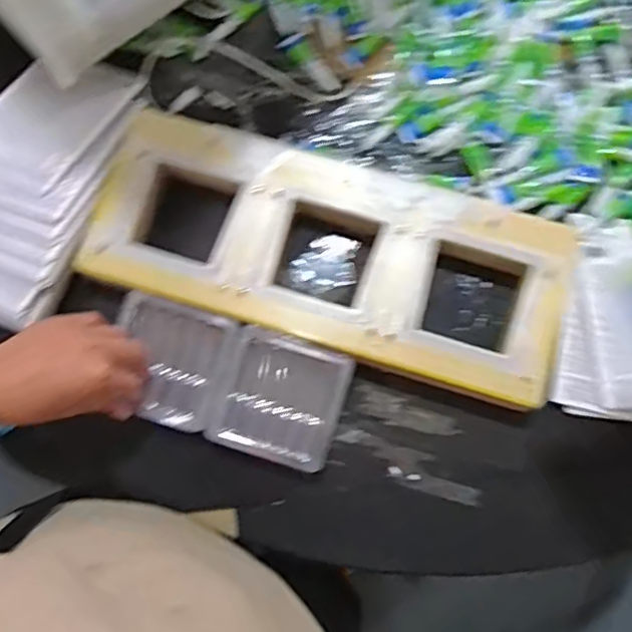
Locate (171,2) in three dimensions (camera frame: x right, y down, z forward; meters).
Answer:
(-0.142, -0.308, 0.588)

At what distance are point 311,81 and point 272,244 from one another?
7.51 inches

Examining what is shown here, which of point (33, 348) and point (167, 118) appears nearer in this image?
point (33, 348)

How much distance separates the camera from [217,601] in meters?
0.416

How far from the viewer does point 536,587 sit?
1240 mm

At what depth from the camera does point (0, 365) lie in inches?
16.63

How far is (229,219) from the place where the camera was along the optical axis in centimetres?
54.3

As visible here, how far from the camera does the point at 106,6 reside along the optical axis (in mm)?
561

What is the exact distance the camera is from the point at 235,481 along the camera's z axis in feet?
1.722

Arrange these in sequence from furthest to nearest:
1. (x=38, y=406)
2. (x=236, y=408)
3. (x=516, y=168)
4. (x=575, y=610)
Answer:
(x=575, y=610) → (x=516, y=168) → (x=236, y=408) → (x=38, y=406)

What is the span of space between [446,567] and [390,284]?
24.7 centimetres

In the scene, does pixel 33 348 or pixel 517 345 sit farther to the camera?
pixel 517 345

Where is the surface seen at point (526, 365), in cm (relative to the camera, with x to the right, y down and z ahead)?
(18.1, 4.3, 51.4)

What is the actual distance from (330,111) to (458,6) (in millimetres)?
163

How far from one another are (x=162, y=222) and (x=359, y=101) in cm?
23.2

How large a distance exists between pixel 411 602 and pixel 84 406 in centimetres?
103.3

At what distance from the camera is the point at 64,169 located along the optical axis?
1.815 feet

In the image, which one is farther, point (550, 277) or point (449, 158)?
point (449, 158)

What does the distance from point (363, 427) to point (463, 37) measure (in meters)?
0.394

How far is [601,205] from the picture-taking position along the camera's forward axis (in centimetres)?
56.8

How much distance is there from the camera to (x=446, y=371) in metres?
0.513

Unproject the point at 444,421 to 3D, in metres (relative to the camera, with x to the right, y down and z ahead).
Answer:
(0.116, 0.095, 0.539)

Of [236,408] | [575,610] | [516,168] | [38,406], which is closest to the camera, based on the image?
[38,406]
